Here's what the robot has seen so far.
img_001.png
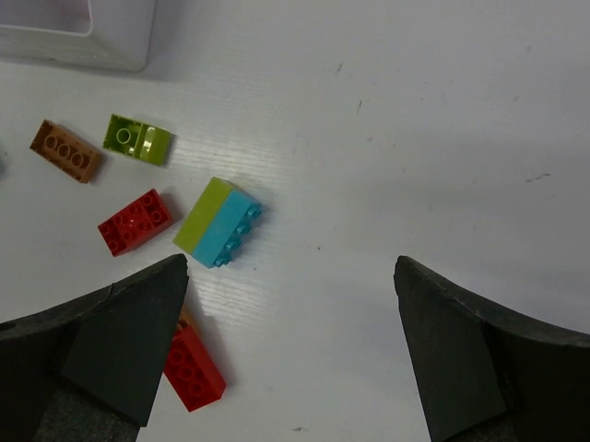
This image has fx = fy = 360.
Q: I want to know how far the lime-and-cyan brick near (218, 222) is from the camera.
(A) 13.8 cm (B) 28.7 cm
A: B
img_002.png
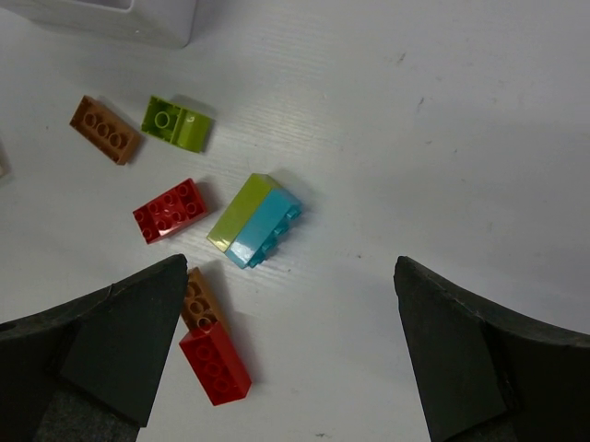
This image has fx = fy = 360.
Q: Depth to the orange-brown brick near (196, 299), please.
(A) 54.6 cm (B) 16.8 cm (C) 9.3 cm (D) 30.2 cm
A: D
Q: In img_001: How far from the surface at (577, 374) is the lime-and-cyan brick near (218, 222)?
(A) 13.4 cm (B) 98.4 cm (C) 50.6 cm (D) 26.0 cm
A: D
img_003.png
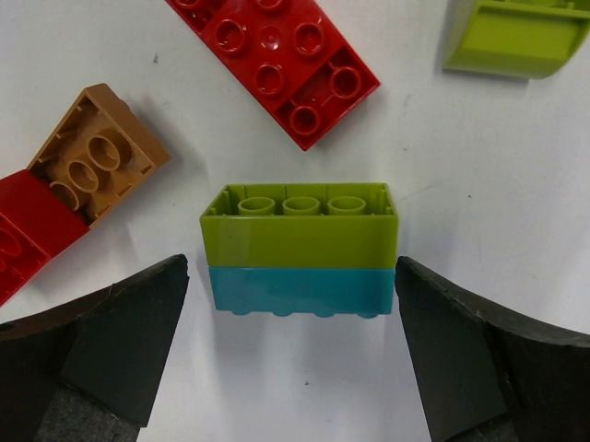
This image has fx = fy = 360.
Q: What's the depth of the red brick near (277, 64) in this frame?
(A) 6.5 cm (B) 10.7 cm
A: B
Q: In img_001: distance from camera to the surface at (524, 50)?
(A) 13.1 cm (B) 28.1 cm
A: B
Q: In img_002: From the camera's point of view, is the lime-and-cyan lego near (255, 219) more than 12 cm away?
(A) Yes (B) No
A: A
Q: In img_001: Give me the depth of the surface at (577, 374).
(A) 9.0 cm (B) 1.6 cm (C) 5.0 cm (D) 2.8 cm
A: C
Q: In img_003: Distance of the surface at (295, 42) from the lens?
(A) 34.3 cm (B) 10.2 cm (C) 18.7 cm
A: B
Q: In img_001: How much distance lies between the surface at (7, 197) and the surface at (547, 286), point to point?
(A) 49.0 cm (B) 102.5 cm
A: A
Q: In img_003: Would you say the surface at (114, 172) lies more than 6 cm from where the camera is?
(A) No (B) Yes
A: B
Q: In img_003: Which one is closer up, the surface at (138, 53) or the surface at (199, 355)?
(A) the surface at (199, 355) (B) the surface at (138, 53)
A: B
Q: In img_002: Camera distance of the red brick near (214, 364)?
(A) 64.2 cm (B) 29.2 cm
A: B
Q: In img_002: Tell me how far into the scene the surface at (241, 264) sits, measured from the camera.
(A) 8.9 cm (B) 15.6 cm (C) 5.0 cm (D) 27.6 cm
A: D
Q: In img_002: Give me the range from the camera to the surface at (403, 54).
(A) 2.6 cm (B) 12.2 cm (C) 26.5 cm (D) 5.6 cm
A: C
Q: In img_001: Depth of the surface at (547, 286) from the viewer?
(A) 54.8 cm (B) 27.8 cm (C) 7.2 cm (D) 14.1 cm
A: B
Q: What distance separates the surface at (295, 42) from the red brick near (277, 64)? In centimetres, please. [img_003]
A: 0.8 cm
